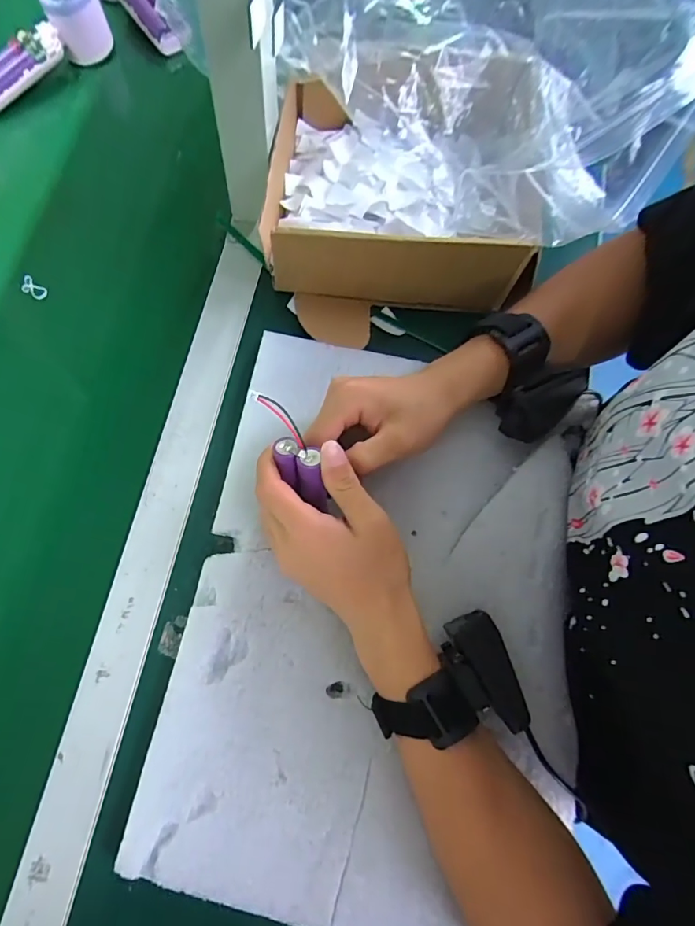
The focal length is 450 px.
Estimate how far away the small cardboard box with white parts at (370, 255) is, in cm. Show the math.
Endpoints: (283, 101), (517, 282)
Physical span ≈ 25.7 cm
Span in the image = √((517 - 283)² + (282 - 101)²) = 296 px
Depth = focal length × physical span / span in the image = 450 × 25.7 / 296 = 39.1 cm
